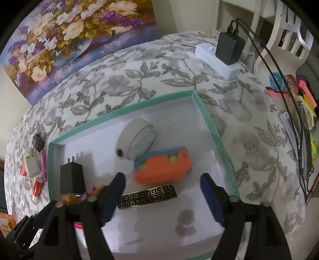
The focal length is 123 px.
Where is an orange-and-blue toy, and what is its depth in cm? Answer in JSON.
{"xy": [162, 167], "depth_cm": 14.4}
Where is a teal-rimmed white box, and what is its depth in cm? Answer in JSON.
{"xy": [209, 118], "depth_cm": 15.3}
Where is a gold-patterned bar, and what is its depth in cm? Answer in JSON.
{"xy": [147, 196], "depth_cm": 13.8}
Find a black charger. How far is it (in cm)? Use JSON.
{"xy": [72, 178], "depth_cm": 14.2}
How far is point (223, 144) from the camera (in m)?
0.14
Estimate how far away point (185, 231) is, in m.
0.13
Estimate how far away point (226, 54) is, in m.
0.17
